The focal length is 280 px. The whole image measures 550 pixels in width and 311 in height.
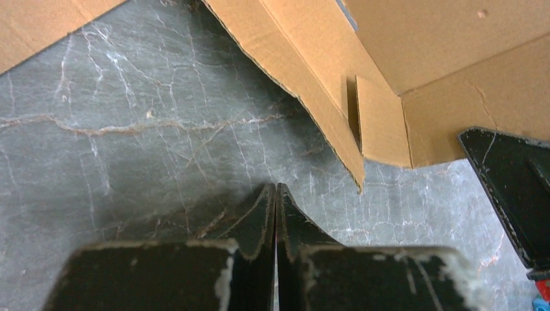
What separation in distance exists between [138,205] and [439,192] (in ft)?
0.880

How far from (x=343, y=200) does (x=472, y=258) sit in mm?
206

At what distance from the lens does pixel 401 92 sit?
213 millimetres

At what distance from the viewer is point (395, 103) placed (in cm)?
20.2

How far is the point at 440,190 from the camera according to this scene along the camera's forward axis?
0.276 m

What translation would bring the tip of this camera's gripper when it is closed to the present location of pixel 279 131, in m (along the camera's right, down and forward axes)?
(0.002, -0.033, 0.017)

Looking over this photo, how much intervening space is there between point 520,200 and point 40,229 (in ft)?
0.688

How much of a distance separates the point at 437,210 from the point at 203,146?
0.769 ft

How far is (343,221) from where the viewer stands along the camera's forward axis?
0.607 feet

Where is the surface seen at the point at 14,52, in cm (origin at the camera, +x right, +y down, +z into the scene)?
(-9.4, -3.7, 9.9)

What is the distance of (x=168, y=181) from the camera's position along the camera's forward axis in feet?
0.404

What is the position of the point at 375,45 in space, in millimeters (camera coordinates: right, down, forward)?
(70, -80, 201)

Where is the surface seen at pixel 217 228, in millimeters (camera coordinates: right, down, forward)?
(-29, 34, 133)

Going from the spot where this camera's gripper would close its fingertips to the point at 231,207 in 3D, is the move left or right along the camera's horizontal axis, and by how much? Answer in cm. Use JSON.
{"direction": "left", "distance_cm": 2.2}

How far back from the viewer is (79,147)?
0.348 ft

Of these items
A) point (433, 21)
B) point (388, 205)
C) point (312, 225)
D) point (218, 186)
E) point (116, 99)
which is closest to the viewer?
point (312, 225)

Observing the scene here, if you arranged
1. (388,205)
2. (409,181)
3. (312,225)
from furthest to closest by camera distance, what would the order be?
(409,181) > (388,205) > (312,225)

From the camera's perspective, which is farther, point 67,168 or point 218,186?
point 218,186

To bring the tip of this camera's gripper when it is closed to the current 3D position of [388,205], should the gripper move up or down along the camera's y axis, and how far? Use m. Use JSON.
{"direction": "down", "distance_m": 0.020}

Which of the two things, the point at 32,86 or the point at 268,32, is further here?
the point at 268,32

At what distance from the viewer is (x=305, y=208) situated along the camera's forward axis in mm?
168

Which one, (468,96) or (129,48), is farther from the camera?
(468,96)

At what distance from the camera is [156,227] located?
0.117m

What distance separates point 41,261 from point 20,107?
5.4 cm

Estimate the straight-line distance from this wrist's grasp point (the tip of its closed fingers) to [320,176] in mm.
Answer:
42

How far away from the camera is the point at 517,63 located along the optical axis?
158 mm

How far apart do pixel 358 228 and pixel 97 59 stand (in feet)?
0.579
